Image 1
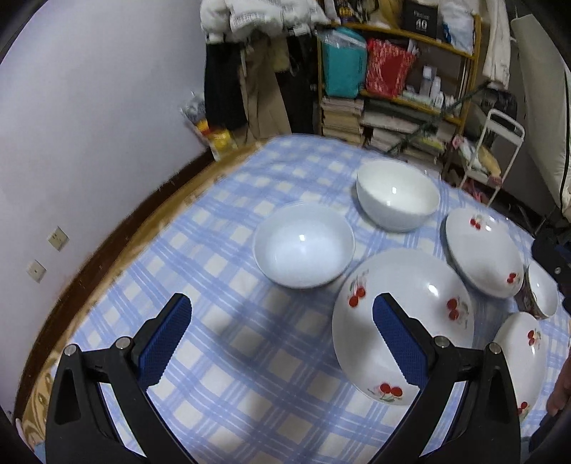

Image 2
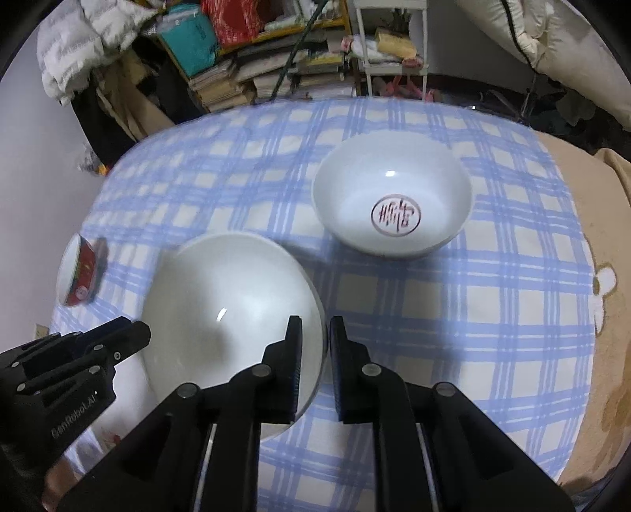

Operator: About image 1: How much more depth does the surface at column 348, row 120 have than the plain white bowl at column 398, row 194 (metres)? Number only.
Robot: 0.56
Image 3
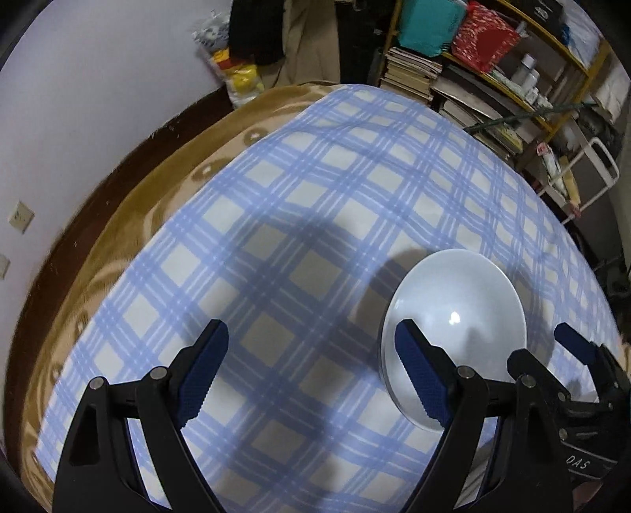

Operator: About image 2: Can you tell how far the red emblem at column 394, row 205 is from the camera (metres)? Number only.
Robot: 0.19
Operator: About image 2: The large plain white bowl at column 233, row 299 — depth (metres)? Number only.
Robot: 0.16
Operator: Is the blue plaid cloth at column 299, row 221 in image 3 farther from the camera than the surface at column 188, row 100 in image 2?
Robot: No.
